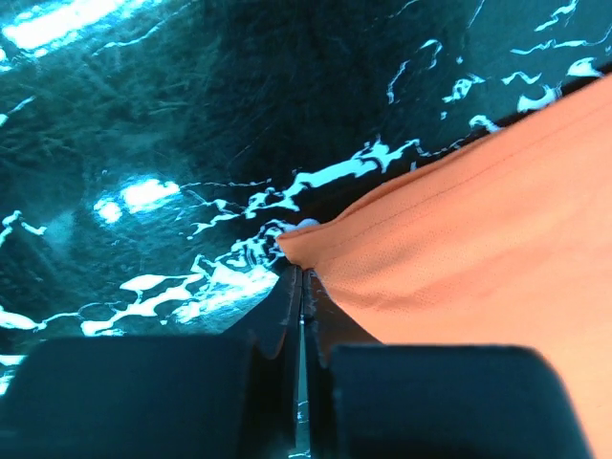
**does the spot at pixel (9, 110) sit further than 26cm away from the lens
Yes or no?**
No.

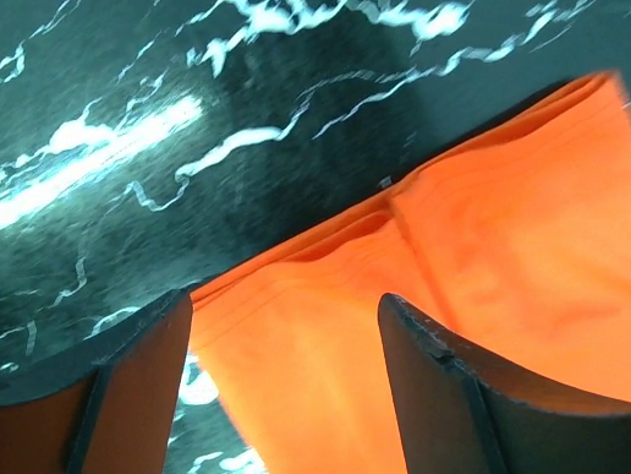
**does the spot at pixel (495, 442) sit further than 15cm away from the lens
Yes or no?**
No.

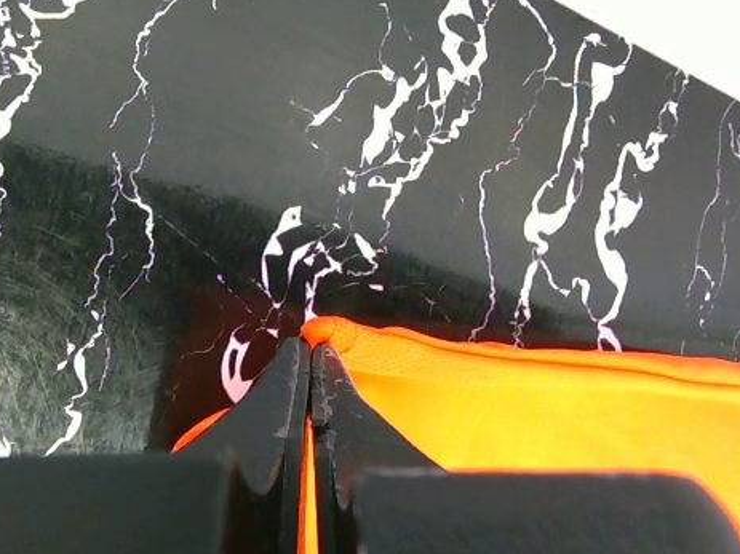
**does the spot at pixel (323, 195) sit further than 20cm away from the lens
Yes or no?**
Yes.

